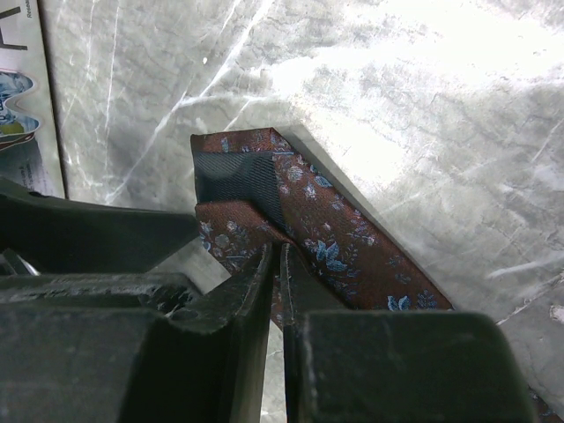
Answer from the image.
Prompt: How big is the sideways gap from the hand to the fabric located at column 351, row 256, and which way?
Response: Lining my fingers up with the fabric located at column 351, row 256 takes a sideways move of 1.2 inches right.

